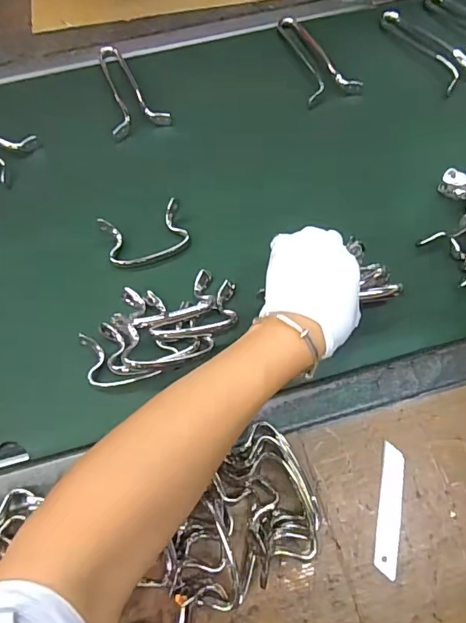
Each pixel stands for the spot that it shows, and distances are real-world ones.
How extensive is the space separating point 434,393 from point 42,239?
63.8cm

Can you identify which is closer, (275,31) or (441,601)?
(441,601)

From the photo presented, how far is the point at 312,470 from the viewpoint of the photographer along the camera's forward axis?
40.8cm

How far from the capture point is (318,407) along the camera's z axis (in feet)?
1.409

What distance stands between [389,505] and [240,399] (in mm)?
187

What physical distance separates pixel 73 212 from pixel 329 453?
1.950 feet

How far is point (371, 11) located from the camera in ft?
2.144

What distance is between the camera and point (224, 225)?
1.711ft

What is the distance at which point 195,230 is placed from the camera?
0.514 meters

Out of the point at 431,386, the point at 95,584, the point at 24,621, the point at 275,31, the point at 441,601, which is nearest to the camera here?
the point at 24,621

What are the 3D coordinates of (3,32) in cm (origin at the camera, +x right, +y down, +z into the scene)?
(-32.8, -40.0, 66.8)

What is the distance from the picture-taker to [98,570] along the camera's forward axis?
0.248 meters

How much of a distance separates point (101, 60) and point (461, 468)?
0.645 m

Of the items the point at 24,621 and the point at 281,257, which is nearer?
the point at 24,621

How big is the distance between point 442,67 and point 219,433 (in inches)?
23.00

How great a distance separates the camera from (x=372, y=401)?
0.430m

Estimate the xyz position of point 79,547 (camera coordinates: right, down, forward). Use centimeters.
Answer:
(-8.2, 12.6, 24.7)

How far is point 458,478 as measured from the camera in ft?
1.321

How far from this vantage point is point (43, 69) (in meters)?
0.624

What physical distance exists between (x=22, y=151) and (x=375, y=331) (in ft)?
1.493

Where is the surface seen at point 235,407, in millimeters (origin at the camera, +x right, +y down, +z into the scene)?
(2, 64, 309)

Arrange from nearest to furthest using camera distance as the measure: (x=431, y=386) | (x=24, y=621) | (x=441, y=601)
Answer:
(x=24, y=621) < (x=441, y=601) < (x=431, y=386)

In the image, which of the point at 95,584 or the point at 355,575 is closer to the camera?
the point at 95,584
